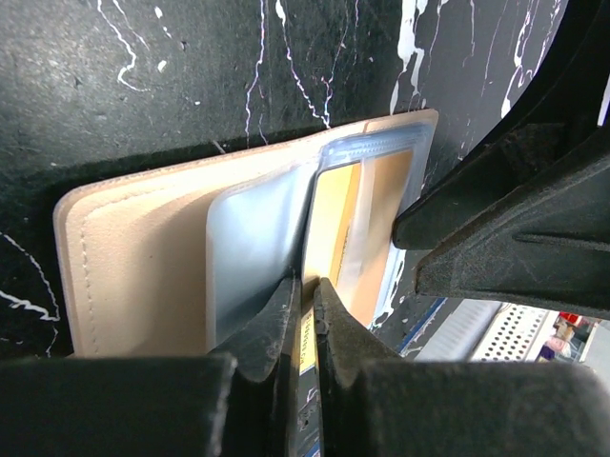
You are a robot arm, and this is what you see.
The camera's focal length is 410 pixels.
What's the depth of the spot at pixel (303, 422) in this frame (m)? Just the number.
0.232
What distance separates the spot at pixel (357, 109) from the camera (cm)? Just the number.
13.8
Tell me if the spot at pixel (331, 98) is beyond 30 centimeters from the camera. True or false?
False.
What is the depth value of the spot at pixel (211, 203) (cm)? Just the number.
10.3
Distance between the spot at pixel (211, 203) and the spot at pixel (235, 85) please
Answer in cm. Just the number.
2.9
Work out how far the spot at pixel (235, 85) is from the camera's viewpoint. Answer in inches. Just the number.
3.8
